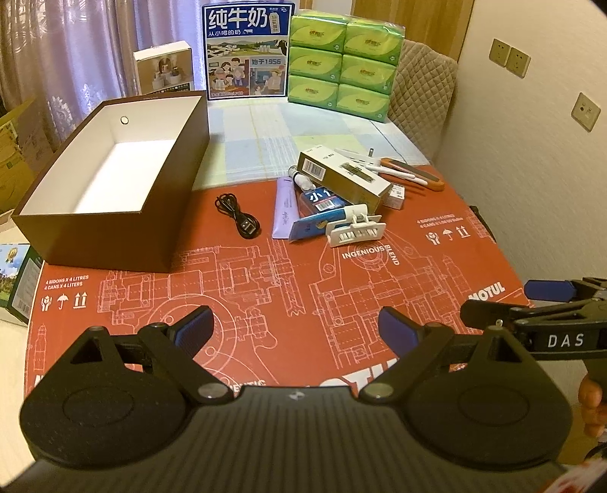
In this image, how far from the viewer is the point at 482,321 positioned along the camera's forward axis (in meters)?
0.15

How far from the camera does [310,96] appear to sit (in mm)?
670

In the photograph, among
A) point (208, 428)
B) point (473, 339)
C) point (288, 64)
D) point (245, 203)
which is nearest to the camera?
point (208, 428)

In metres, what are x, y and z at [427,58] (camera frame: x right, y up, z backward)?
(0.446, 0.621, -0.744)

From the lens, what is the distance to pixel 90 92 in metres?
1.16

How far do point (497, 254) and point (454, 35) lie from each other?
880 mm

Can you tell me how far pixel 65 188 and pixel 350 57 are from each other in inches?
26.07

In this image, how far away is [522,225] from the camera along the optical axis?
758 mm

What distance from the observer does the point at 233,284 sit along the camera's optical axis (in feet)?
1.16

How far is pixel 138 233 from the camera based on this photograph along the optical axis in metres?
0.29

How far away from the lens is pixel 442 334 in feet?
0.27

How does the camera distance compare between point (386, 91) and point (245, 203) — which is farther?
point (386, 91)

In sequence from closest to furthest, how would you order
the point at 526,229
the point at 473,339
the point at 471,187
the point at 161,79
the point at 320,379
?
the point at 473,339 → the point at 320,379 → the point at 161,79 → the point at 526,229 → the point at 471,187

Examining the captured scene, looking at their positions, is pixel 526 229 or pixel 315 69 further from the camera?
pixel 526 229

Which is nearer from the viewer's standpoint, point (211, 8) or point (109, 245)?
point (109, 245)

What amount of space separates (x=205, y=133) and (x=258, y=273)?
323 mm

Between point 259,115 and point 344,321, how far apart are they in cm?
53.3

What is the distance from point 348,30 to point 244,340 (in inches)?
25.52

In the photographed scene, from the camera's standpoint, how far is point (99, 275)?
33.7 centimetres

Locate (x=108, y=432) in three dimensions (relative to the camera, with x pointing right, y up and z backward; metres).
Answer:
(-0.039, -0.040, -0.038)

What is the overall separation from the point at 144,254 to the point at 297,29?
58.8 centimetres

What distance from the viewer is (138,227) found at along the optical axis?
0.921 feet

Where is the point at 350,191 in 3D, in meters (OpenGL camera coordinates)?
(0.079, 0.072, -0.408)
